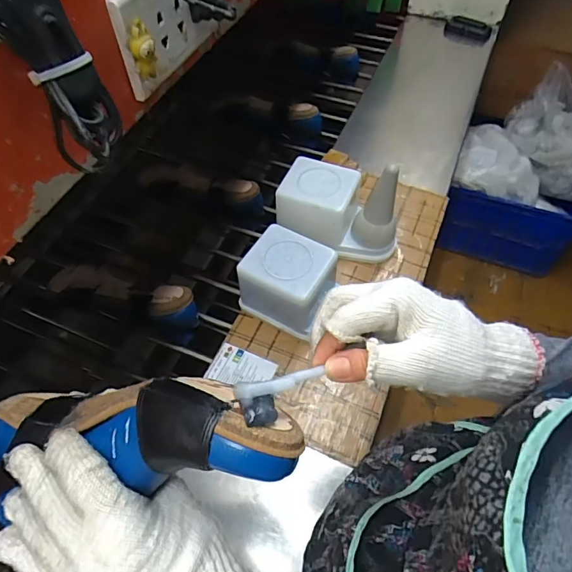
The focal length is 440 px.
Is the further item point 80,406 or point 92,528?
point 80,406

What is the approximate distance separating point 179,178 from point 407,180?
1.416ft

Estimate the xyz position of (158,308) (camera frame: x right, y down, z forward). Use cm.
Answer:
(-18.7, 3.3, 65.4)

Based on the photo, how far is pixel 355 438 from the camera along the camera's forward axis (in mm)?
557

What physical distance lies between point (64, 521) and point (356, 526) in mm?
211

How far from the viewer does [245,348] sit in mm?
635

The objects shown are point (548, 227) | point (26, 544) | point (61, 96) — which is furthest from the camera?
point (548, 227)

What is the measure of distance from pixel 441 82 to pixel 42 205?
108.4 centimetres

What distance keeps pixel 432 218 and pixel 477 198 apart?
86.4cm

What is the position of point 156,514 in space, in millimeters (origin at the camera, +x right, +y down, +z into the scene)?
(-76, 134, 263)

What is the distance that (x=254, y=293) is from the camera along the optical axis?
620 mm

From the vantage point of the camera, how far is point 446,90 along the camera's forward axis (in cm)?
107.5

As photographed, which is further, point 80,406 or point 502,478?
point 80,406

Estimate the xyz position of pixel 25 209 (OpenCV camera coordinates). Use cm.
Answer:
(-16.0, -4.7, 27.2)

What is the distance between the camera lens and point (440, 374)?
0.273m

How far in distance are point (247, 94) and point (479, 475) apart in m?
0.932

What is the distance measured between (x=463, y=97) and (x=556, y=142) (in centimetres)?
58.1

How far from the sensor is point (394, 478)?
1.281 ft

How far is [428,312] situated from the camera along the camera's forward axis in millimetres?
283

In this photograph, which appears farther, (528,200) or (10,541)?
(528,200)

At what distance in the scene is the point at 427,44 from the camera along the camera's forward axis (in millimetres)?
1196

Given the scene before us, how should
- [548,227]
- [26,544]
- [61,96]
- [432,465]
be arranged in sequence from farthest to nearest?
[548,227]
[432,465]
[26,544]
[61,96]

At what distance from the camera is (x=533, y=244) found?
1.624m
